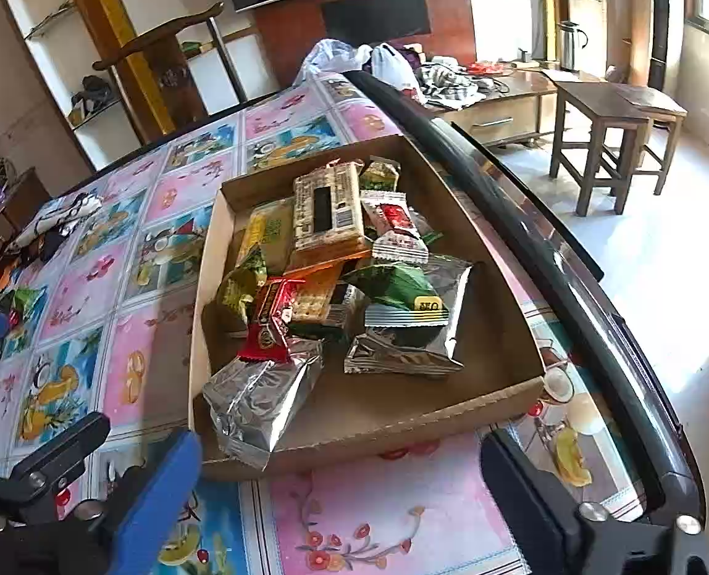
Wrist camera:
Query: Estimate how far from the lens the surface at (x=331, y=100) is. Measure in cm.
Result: 55.4 cm
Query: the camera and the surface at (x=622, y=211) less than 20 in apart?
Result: No
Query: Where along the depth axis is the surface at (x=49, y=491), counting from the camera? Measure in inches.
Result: 3.5 in
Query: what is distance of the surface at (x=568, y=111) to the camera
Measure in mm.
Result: 1526 mm
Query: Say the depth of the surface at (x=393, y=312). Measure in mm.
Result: 208 mm
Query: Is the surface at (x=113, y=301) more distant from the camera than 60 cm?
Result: No
